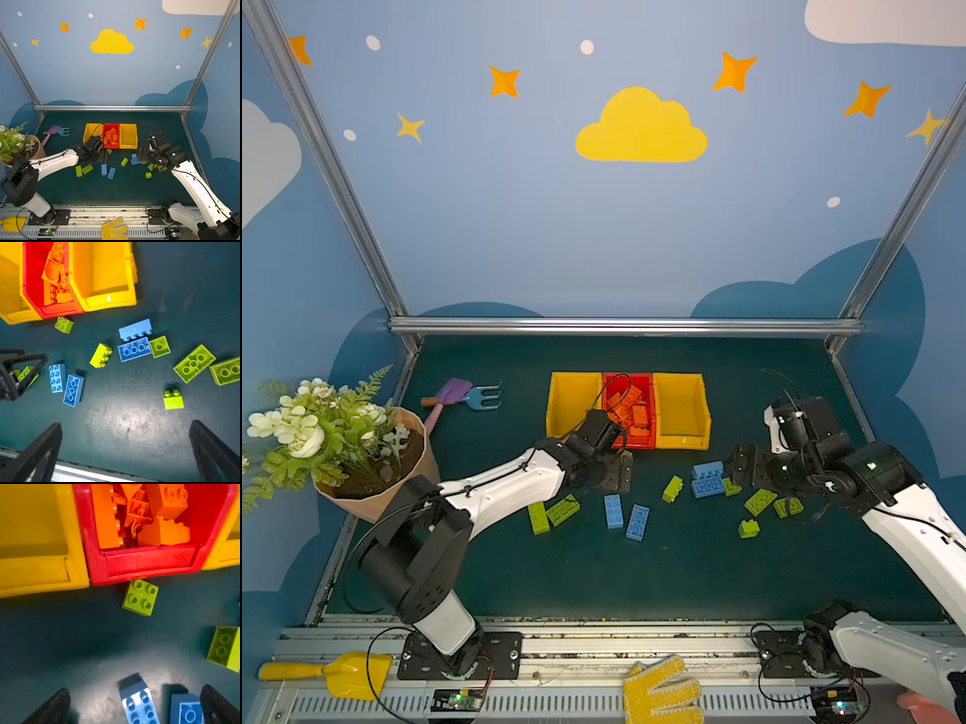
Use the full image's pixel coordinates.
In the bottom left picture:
TCP to the small green brick located at <140, 597> along tool axis (metres)	0.077
the small green brick located at <140, 597> left/right from fingers (metres)	0.009 to the right
wrist cam up-down from the gripper's centerline to the small green brick located at <140, 597> (metres)	0.036 up
